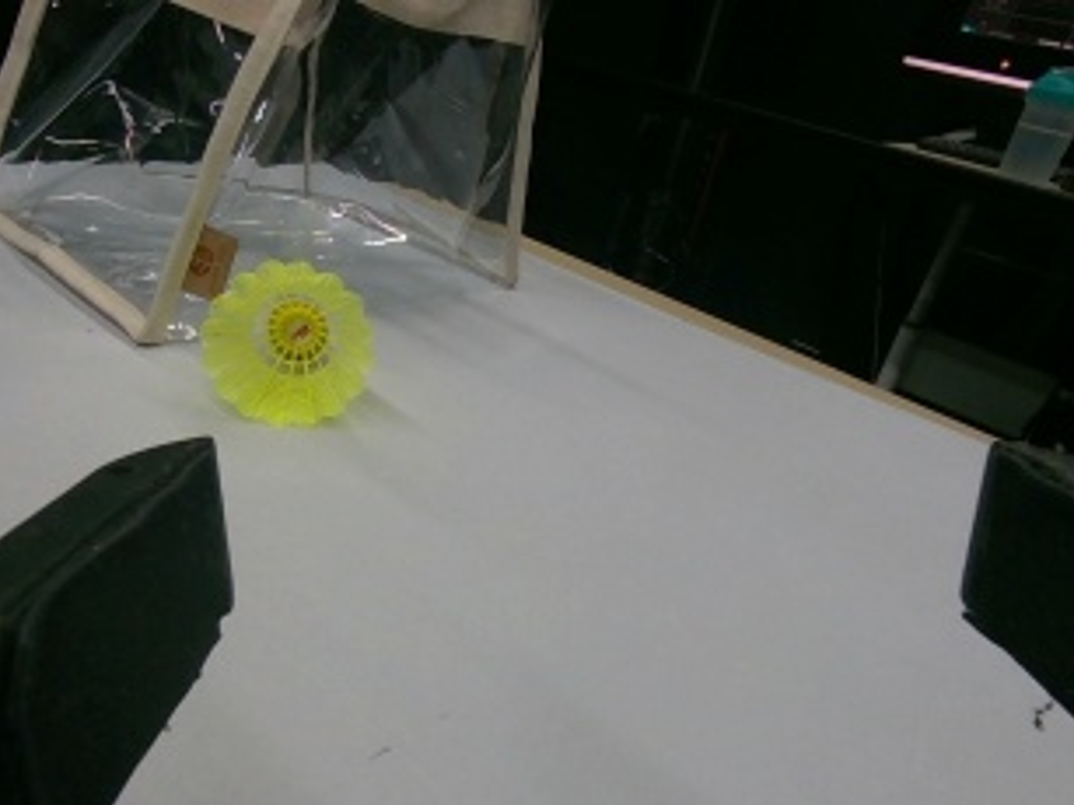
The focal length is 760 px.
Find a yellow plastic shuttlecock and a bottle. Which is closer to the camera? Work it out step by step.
Yellow plastic shuttlecock: pixel (288, 327), depth ≈ 30.2 cm
Bottle: pixel (1058, 96), depth ≈ 114.1 cm
Compare the depths: 30.2 < 114.1
Closer: yellow plastic shuttlecock
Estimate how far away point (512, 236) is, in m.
0.49
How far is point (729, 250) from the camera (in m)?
1.93
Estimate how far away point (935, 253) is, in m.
1.64
